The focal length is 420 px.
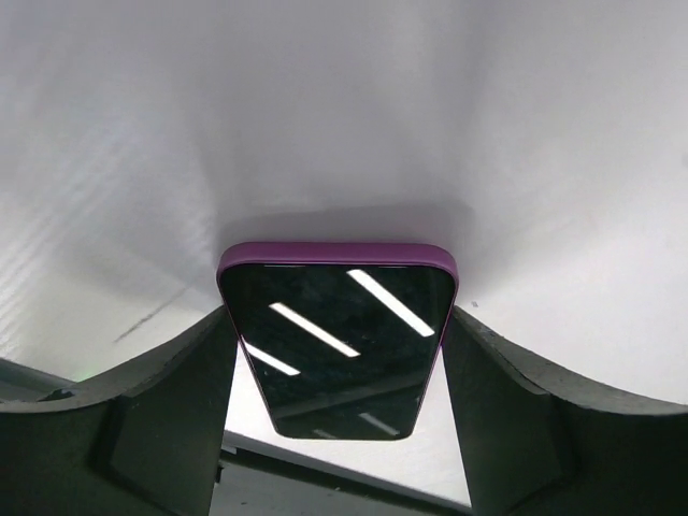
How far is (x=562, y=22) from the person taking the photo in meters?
0.08

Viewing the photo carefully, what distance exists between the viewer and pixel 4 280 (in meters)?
0.13

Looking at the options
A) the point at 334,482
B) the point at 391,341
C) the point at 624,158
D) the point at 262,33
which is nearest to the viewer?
the point at 262,33

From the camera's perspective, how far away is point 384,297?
0.419 ft

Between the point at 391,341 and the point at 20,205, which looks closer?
the point at 20,205

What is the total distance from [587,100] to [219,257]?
0.10 metres

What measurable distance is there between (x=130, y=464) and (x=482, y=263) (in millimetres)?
105

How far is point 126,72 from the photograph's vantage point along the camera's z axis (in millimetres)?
84

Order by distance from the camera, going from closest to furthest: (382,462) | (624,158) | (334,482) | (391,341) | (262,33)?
1. (262,33)
2. (624,158)
3. (391,341)
4. (382,462)
5. (334,482)

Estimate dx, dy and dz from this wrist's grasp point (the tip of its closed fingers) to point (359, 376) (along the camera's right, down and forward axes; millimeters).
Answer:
(7, 26, 12)

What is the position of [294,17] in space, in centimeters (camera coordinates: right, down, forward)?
(-1.0, -4.6, 7.8)

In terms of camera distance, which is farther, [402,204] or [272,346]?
[272,346]

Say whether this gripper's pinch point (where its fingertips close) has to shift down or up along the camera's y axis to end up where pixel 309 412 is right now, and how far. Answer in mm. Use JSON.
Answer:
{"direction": "down", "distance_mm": 48}

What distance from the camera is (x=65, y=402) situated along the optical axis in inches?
2.56

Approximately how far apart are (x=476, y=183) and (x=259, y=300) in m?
0.07

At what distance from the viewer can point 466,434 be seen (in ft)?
0.39

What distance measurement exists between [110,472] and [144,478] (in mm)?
13

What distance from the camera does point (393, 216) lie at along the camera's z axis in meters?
0.12

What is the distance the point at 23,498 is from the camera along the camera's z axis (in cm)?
5.3

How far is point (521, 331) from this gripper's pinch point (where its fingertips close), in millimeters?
71

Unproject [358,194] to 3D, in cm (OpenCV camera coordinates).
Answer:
(0.3, -1.8, 10.9)

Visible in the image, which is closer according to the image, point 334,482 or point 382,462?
point 382,462

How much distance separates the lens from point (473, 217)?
11.7 cm

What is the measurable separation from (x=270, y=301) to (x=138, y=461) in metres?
0.06

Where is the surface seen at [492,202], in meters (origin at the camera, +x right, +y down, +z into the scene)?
(0.039, -0.017, 0.113)

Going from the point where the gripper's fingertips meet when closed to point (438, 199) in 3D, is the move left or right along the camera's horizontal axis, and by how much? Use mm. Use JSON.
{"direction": "right", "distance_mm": 26}

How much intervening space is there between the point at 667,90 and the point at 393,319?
90mm
